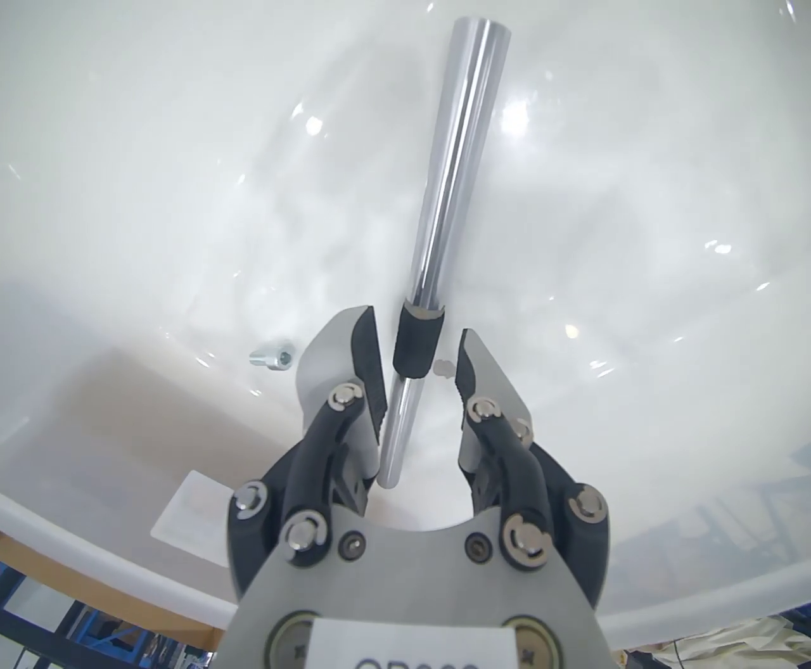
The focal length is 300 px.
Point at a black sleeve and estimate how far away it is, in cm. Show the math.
Pixel: (415, 354)
Edge pixels: (396, 337), (436, 346)
Apparent size = √((436 − 396)² + (346 − 337)²) = 41 px
True size ≈ 1.8 cm
Distance = focal length × true size / apparent size = 300 × 1.8 / 41 = 13.2 cm
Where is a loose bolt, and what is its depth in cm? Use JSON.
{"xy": [274, 356], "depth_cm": 16.2}
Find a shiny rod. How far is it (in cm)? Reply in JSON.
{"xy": [455, 165], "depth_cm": 10.5}
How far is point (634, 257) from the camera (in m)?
0.116
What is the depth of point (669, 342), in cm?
13.2
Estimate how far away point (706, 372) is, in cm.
13.7
